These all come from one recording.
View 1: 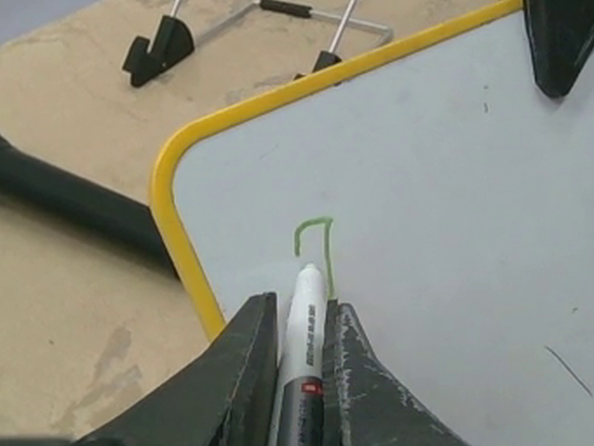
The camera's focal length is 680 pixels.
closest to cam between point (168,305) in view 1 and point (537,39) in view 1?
point (537,39) in view 1

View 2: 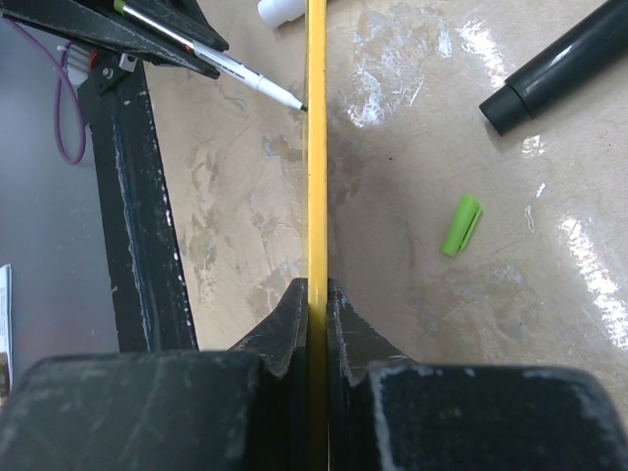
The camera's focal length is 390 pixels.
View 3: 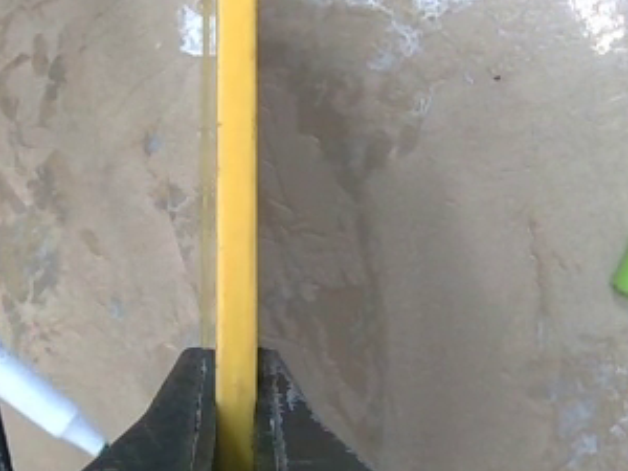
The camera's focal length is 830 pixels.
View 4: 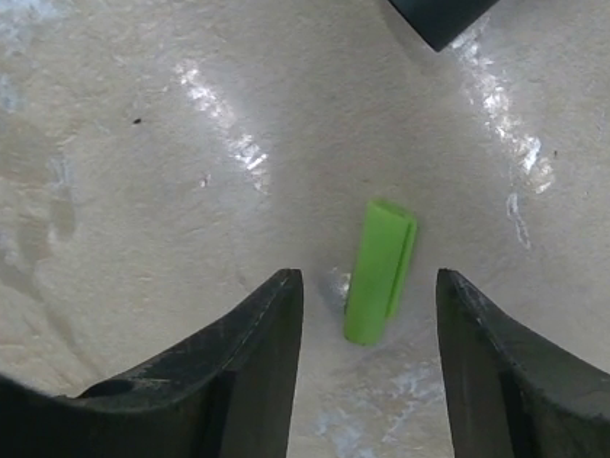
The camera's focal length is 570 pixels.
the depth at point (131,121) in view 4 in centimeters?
approximately 15.5 cm

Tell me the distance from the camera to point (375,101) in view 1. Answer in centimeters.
approximately 21.3 cm

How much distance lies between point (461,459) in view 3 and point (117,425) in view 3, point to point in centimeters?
approximately 13.8 cm

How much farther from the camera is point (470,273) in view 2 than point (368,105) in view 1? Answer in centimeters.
4.4 cm

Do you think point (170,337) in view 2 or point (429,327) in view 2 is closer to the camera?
point (429,327) in view 2

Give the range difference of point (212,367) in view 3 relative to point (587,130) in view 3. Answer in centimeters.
approximately -16.0 cm

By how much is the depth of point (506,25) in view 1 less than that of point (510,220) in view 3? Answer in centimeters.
5.3 cm

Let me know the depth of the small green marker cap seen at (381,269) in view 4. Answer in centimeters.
approximately 15.5 cm

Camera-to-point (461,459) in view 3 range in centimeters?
approximately 28.5 cm

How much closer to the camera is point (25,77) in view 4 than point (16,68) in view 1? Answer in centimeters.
44.2 cm

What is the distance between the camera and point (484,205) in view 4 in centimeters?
approximately 15.4 cm

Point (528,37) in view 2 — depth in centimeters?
approximately 25.2 cm

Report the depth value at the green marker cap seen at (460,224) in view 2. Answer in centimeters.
approximately 25.5 cm

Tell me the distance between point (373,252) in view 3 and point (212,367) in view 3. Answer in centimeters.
approximately 18.4 cm

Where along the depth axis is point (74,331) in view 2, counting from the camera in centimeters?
approximately 48.4 cm

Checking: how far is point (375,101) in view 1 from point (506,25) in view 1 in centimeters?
approximately 6.3 cm

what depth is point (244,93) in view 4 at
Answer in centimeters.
approximately 14.9 cm

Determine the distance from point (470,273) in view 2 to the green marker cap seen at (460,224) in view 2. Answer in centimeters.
approximately 3.3 cm

